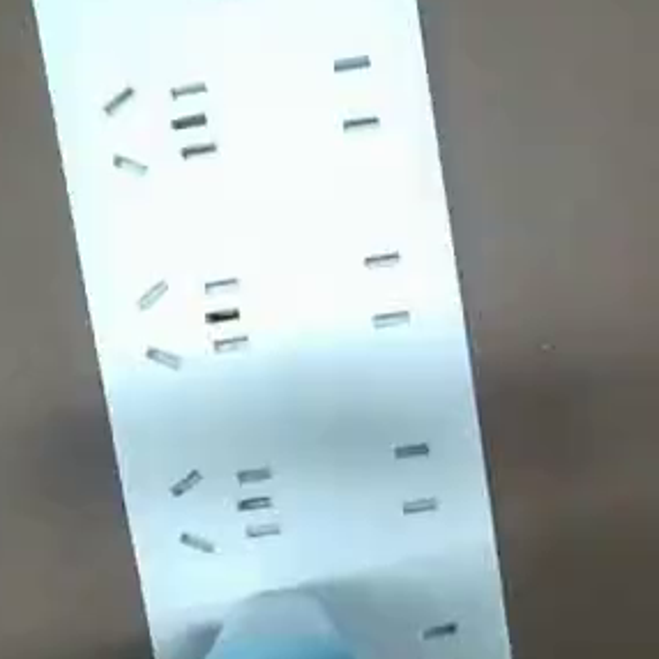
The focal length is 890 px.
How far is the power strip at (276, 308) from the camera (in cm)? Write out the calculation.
True size ≈ 8.0 cm
Edge pixels: (95, 335), (460, 281)
Apparent size = √((460 - 95)² + (335 - 281)²) = 369 px
Depth = focal length · true size / apparent size = 890 · 8.0 / 369 = 19.3 cm
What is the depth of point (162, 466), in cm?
19.7
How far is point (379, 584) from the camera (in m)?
0.199
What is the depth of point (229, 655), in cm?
14.3
